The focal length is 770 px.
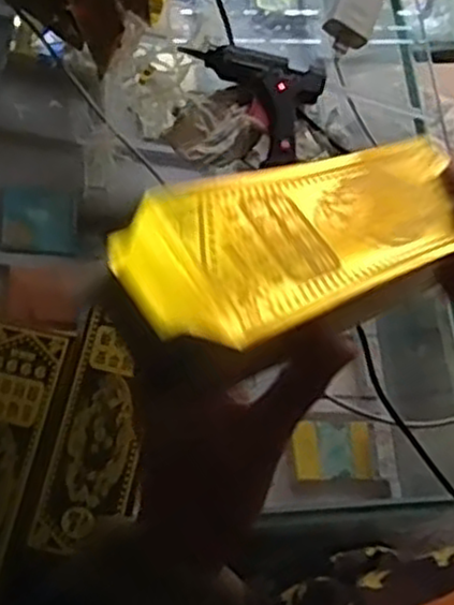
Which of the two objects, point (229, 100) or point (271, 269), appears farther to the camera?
point (229, 100)

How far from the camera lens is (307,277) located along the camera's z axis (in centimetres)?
29.8

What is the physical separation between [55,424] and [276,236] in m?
0.27

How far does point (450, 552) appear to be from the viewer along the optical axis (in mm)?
362

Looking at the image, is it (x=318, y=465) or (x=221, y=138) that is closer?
(x=221, y=138)

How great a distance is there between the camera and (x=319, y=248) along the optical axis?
0.31 metres

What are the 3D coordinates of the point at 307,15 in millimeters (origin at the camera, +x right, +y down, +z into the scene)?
(95, -341, 907)

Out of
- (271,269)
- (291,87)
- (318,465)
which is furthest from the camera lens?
(318,465)

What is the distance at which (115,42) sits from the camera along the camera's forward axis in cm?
63.6

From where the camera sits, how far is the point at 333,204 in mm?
330

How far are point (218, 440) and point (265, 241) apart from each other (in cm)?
9.3

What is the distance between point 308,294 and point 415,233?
82mm

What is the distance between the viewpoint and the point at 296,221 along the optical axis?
1.028ft

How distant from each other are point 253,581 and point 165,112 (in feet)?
1.24

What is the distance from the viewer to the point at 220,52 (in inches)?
24.86

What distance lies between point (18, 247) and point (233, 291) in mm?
453

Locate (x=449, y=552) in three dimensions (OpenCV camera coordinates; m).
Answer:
(0.102, 0.115, 0.362)

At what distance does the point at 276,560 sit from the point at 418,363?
360 millimetres

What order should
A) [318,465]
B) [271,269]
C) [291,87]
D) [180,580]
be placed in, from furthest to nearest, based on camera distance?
[318,465]
[291,87]
[180,580]
[271,269]

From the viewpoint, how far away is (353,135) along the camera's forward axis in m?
0.64

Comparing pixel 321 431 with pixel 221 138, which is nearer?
pixel 221 138

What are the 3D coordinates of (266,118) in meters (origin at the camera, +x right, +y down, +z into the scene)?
(0.032, -0.150, 0.625)

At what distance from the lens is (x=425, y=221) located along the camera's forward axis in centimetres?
36.0
